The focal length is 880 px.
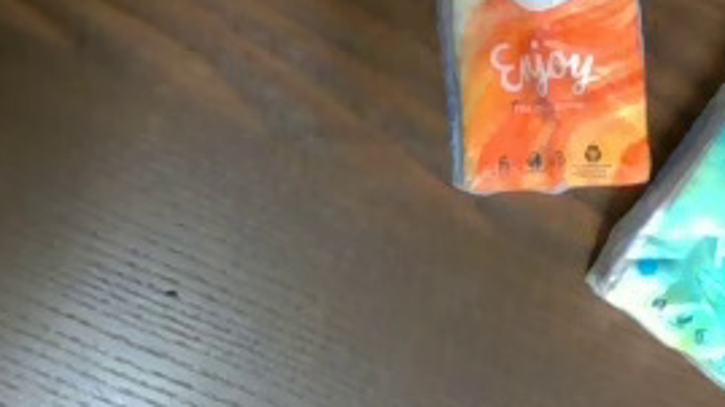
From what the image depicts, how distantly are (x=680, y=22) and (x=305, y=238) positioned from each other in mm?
129

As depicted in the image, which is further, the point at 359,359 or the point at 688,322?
the point at 359,359

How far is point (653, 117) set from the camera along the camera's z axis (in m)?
0.261

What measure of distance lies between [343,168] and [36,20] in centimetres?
9.7

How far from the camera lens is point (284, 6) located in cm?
25.4

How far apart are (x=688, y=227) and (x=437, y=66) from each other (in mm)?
85

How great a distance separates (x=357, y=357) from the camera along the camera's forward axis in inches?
10.46

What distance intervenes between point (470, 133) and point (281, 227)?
0.066 meters

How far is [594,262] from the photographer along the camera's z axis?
265 millimetres

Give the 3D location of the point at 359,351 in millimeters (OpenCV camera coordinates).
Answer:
(0, 45, 266)

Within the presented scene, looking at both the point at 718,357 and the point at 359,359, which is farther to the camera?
the point at 359,359

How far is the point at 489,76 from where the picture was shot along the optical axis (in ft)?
0.748

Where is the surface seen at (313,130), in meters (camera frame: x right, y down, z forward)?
(-0.014, -0.021, 0.258)

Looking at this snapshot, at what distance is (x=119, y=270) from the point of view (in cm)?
26.0

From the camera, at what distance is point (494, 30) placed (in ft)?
0.745

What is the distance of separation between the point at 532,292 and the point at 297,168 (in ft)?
0.263

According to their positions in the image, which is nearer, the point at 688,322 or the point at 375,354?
the point at 688,322

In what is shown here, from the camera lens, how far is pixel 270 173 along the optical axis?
0.259 meters

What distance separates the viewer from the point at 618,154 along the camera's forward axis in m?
0.233

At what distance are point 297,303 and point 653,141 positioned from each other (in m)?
0.118

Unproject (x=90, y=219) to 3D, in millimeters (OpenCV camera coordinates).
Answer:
(-79, 5, 259)
